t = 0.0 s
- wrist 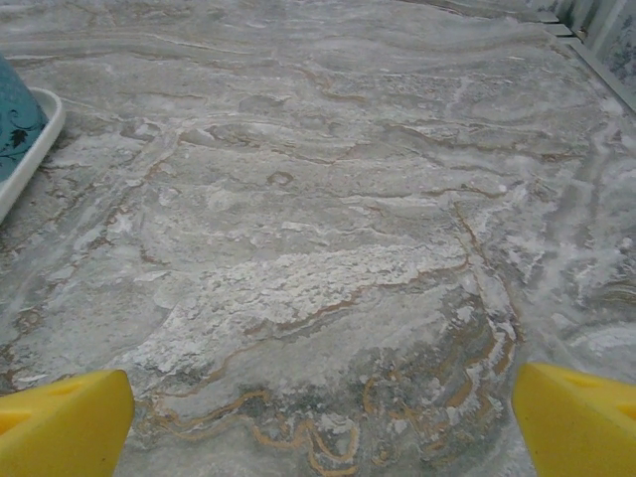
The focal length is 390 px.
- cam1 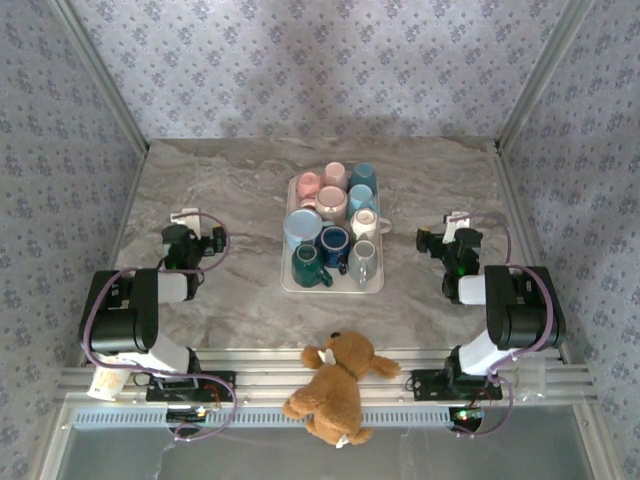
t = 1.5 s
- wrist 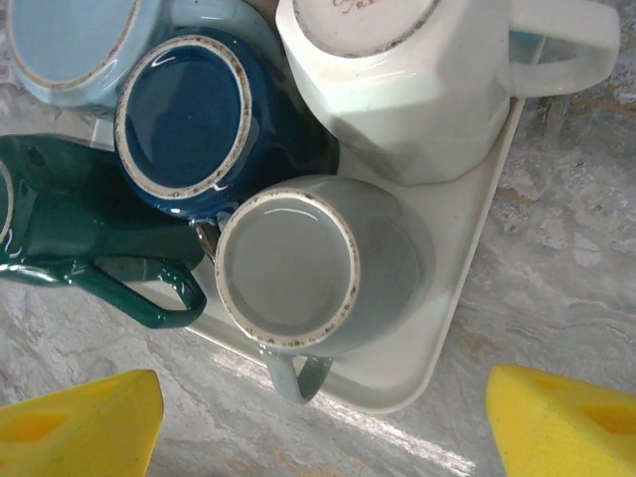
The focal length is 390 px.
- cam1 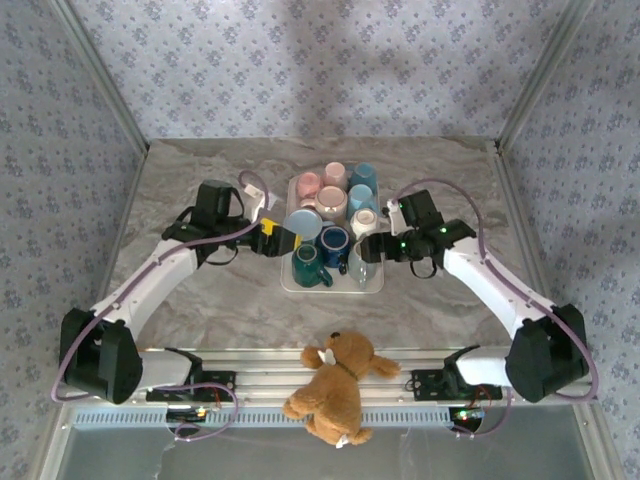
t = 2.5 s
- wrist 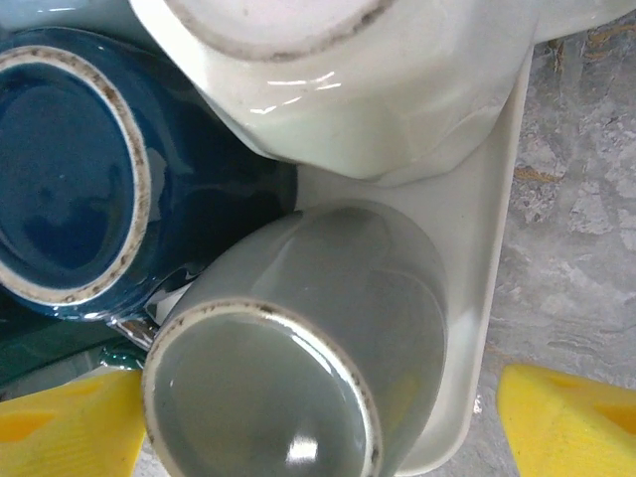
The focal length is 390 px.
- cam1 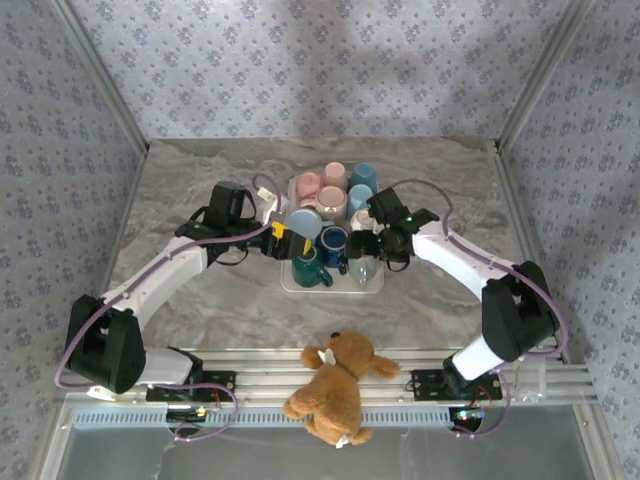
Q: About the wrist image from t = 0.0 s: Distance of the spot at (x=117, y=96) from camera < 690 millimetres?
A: yep
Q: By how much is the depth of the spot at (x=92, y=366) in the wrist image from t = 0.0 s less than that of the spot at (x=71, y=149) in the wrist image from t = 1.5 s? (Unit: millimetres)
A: 25 millimetres
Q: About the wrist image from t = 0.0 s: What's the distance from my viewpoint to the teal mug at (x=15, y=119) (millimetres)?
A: approximately 217 millimetres
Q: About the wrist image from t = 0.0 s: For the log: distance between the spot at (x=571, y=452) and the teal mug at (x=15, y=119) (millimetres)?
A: approximately 285 millimetres
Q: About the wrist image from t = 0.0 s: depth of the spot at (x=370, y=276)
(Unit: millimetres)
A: approximately 179 millimetres
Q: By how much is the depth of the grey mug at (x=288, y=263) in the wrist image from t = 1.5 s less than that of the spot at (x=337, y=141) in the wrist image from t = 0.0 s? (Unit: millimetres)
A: 112 millimetres
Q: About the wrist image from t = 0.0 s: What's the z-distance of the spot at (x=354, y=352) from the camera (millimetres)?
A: approximately 157 millimetres
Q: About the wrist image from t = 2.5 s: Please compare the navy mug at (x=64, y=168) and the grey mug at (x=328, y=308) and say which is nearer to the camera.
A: the grey mug
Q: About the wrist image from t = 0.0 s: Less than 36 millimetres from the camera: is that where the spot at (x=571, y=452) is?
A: nope
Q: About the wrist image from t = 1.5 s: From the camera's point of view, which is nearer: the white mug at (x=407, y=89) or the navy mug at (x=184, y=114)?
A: the white mug
